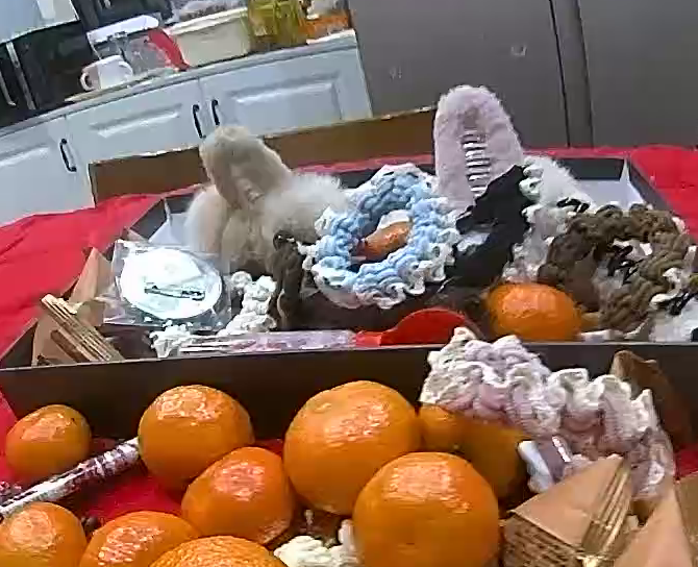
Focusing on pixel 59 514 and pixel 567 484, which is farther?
pixel 59 514

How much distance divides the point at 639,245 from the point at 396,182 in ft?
0.345

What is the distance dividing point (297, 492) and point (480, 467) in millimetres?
57

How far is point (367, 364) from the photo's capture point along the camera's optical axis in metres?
0.216

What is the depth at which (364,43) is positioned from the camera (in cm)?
121.4

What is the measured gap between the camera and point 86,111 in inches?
68.70

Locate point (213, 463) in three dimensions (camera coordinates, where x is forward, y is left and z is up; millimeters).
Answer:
(206, 45, -60)

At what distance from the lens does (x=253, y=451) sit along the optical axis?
0.197 m

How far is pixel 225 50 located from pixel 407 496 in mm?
1746

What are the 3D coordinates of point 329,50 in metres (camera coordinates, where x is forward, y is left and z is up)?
(1.616, 0.026, 0.614)

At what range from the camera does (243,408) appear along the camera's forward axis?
0.768 feet

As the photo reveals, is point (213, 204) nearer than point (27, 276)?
Yes

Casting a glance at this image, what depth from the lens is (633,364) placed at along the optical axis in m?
0.179

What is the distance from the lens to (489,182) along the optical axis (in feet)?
1.004

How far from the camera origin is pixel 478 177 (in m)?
0.307

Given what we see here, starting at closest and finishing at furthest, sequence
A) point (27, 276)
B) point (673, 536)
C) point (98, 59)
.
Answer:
point (673, 536) < point (27, 276) < point (98, 59)

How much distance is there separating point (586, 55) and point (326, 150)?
676mm

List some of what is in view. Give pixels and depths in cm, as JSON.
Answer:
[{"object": "pink scrunchie", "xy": [539, 393], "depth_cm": 15.7}]
